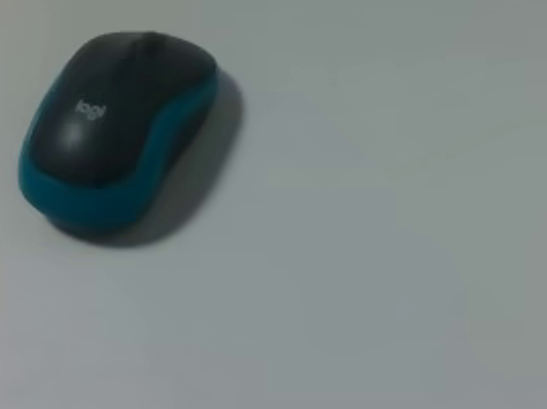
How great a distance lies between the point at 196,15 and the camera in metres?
0.543

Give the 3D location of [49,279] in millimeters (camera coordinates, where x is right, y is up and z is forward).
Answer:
(-83, -28, 460)

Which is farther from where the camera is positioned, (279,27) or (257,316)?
(279,27)

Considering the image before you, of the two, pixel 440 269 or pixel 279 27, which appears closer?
pixel 440 269

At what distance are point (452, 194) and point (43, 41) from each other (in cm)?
19.1

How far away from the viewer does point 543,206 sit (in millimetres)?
472

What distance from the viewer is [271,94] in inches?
20.17

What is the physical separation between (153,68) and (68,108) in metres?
0.039

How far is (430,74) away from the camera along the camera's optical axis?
1.695ft

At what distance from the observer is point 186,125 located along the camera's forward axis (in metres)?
0.478

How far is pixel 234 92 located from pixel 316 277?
0.099 m

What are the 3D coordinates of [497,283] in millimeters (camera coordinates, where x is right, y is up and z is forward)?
(81, -29, 451)

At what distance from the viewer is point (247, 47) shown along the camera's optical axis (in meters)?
0.530

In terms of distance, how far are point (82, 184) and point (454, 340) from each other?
5.66 inches

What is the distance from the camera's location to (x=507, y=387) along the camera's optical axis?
0.426 m

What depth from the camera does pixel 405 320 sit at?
44.3 cm

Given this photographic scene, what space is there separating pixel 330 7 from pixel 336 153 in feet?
0.279

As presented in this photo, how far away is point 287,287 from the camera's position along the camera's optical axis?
0.453 meters

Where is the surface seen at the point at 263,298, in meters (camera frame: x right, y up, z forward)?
(-0.004, -0.034, 0.451)

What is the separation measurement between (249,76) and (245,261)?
9.5 cm

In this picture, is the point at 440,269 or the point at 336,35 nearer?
the point at 440,269
